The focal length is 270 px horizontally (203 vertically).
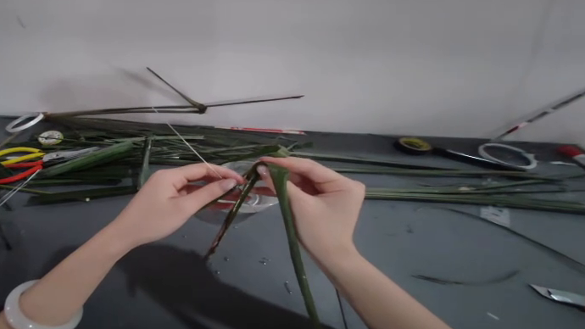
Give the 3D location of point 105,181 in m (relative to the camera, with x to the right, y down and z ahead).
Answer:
(-0.296, 0.035, 0.372)

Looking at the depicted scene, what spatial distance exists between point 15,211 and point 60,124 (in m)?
0.30

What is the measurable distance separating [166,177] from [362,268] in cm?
18.3

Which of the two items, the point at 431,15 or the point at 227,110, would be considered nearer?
the point at 227,110

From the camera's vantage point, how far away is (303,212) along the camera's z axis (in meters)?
0.23

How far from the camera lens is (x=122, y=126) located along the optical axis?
482 millimetres

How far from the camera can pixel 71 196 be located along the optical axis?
337 millimetres

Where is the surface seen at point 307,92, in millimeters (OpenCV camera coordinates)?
(23, -192, 618)

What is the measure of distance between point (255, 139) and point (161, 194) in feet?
1.26

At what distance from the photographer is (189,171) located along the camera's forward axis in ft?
0.69

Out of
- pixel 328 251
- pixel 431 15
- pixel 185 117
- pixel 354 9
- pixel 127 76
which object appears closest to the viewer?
pixel 328 251

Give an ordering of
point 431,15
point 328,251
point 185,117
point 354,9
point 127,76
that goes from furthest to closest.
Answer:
point 431,15, point 354,9, point 185,117, point 127,76, point 328,251

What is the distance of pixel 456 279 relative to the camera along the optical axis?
447 mm

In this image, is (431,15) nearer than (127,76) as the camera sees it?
No

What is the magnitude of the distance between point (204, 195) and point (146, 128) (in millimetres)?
374

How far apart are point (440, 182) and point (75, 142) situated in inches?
26.57

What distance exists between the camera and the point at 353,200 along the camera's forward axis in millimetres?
241

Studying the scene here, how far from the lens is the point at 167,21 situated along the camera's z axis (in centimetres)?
44.5

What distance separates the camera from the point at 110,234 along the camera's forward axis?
0.17 meters

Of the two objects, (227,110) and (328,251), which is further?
(227,110)

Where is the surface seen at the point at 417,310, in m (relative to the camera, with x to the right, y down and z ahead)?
(0.091, 0.154, 0.263)

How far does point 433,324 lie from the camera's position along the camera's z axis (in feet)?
0.87

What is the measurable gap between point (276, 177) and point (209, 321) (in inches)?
9.38
